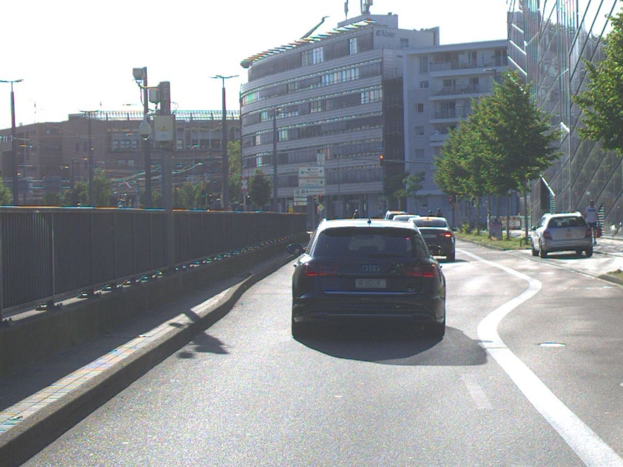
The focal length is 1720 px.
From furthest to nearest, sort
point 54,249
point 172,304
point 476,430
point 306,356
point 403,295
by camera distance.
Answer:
point 172,304
point 403,295
point 306,356
point 54,249
point 476,430

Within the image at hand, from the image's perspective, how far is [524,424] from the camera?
12.5m

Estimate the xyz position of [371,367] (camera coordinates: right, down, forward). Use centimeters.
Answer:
(60, 132, 1705)

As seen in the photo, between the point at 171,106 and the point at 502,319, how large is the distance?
6.57m

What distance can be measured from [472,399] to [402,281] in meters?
5.40

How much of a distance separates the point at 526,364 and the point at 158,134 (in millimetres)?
11307

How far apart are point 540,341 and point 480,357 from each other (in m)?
2.16

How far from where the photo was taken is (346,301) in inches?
762

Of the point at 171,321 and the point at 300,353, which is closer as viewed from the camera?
the point at 300,353

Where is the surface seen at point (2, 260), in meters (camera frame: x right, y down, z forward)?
(-2.57, 0.22, 14.49)

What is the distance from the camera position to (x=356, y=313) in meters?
19.3

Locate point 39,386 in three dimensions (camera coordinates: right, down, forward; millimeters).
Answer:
(-2128, 1190, 13570)

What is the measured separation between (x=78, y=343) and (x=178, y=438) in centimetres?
545

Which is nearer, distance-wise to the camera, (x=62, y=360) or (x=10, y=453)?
(x=10, y=453)

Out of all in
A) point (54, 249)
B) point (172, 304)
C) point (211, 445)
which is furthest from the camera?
point (172, 304)

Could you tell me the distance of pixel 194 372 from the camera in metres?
16.4

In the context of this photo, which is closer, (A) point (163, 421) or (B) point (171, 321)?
(A) point (163, 421)

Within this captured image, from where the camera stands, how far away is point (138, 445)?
443 inches

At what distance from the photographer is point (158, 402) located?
545 inches

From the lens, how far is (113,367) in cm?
1519

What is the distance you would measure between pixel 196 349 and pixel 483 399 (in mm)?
5474

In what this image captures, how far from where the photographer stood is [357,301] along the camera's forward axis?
19317 millimetres

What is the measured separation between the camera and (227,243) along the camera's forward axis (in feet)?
114
